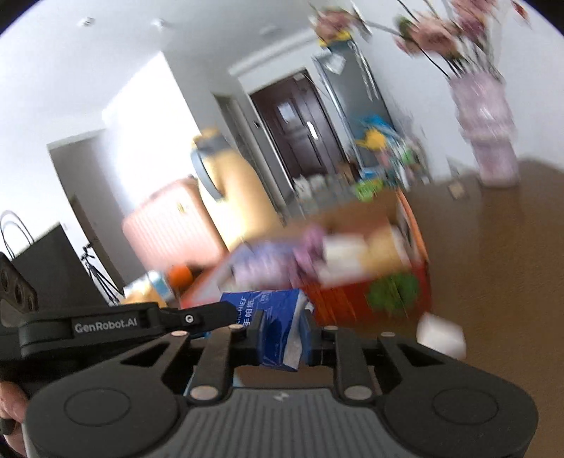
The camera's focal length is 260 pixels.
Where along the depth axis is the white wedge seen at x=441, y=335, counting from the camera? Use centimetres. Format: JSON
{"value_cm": 18.5}
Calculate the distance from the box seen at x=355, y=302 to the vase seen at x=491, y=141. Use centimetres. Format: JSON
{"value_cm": 43.0}
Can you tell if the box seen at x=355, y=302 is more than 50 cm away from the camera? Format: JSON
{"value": false}
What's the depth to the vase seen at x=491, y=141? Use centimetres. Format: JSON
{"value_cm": 34.8}
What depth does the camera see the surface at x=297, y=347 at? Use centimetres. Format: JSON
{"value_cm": 13.2}
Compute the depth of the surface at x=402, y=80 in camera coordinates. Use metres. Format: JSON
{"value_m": 1.386}
